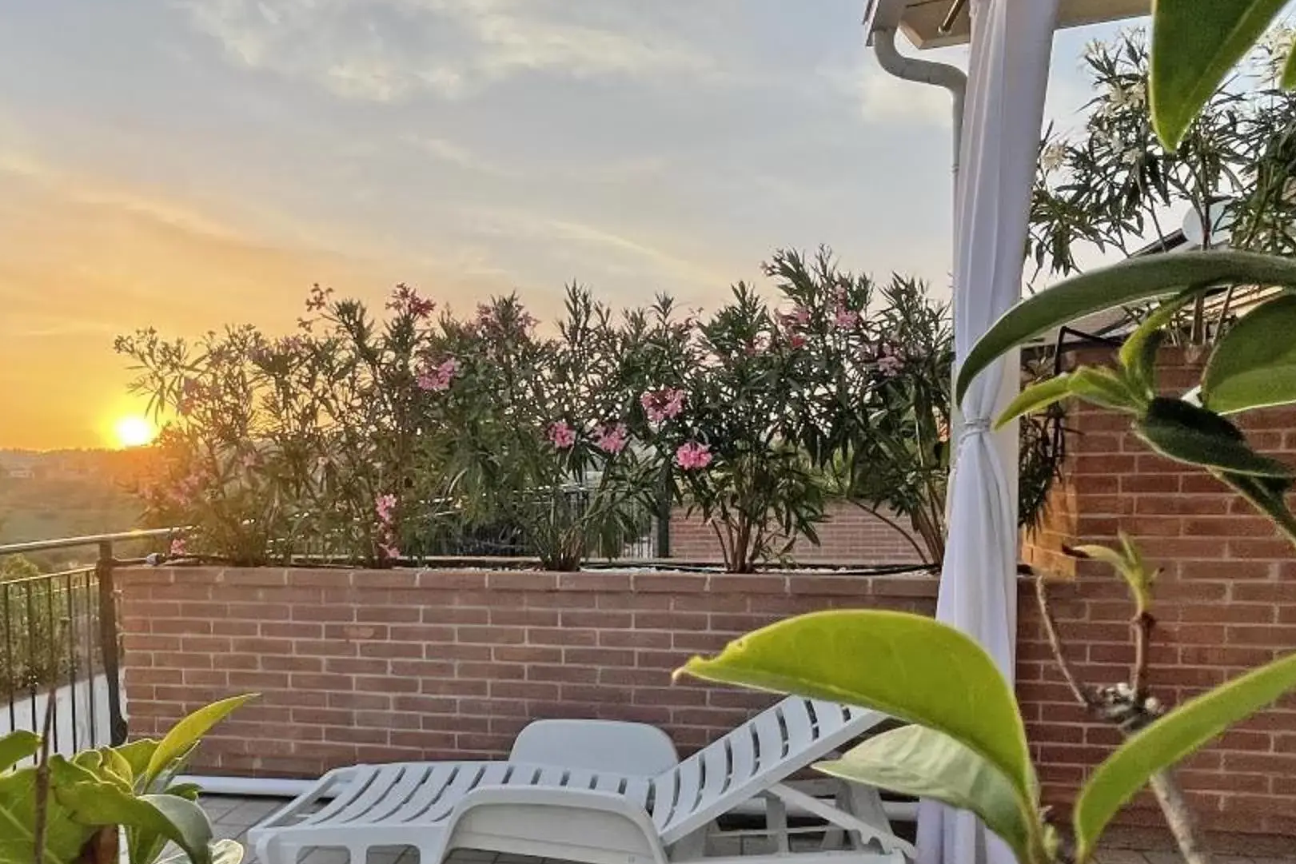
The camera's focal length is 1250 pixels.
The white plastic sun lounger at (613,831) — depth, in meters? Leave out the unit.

3.14

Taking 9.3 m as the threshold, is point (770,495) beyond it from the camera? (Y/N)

N

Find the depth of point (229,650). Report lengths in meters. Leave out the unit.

4.32

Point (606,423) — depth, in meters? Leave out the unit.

4.51

